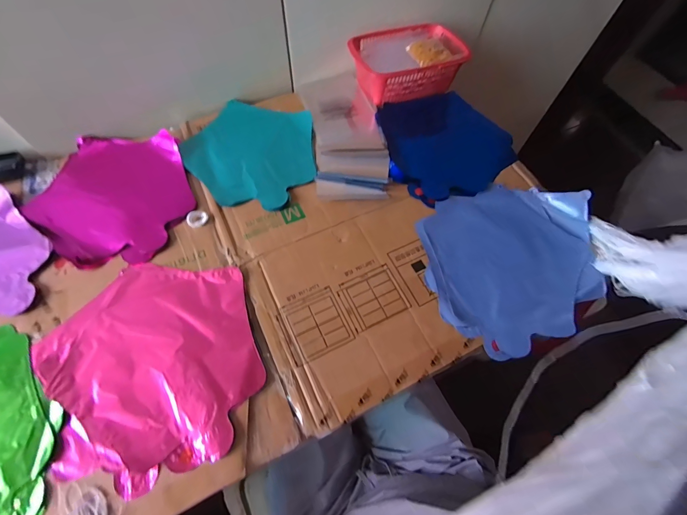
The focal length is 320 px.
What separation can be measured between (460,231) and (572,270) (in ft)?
0.584

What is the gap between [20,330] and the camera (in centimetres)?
40.7

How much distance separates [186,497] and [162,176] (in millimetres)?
451

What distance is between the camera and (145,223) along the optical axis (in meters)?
0.482

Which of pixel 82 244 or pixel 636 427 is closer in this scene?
pixel 636 427

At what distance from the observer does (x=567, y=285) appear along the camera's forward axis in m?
0.471

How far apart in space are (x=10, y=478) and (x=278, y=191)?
45.5 centimetres

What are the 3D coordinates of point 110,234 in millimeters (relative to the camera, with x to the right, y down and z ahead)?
(-343, -34, 469)

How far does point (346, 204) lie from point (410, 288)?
0.538ft

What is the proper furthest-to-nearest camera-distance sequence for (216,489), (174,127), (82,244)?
(174,127) > (82,244) > (216,489)

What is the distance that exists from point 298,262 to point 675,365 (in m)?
0.385

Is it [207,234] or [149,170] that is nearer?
[207,234]

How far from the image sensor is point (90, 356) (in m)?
0.391

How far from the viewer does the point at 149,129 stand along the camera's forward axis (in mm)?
599

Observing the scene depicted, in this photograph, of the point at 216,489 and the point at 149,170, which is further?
the point at 149,170

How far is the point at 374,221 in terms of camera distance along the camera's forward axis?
495 mm

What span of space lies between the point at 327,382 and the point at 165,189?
1.294 ft

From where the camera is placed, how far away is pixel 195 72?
62.0cm

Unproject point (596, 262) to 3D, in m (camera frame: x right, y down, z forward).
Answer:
(0.384, 0.008, 0.483)

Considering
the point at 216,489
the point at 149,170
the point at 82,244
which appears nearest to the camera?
the point at 216,489

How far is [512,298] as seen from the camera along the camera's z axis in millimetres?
457

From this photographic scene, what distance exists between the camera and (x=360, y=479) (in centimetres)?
46.3

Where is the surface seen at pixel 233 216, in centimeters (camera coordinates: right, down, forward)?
(-17.1, -6.3, 49.5)
